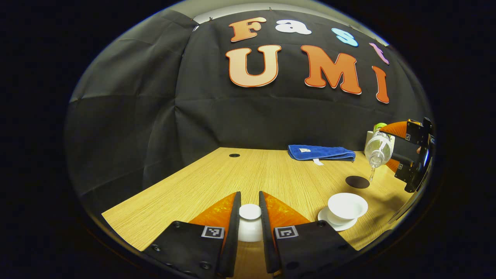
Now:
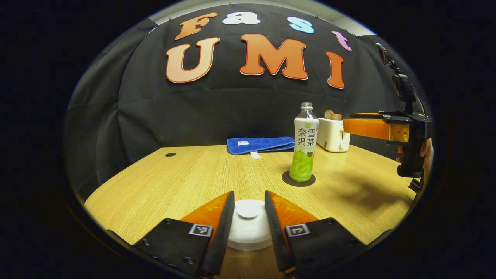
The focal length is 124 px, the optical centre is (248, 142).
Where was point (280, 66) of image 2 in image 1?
[338, 80]
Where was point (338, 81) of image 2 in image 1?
[384, 96]
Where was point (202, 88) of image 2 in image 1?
[269, 95]
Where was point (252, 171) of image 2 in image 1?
[320, 176]
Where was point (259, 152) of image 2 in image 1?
[320, 159]
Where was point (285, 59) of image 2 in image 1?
[342, 73]
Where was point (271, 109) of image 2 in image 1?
[331, 119]
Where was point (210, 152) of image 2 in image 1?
[275, 156]
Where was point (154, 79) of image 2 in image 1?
[215, 79]
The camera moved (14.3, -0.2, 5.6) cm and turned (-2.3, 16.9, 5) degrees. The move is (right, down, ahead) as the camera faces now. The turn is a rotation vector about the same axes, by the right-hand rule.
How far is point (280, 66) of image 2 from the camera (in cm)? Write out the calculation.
Same point in image 1: (338, 80)
Lens distortion: too large to triangulate
Estimated depth ≈ 51.4 cm
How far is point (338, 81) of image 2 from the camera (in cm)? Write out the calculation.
Same point in image 1: (384, 96)
Lens distortion: too large to triangulate
Estimated depth ≈ 52.9 cm
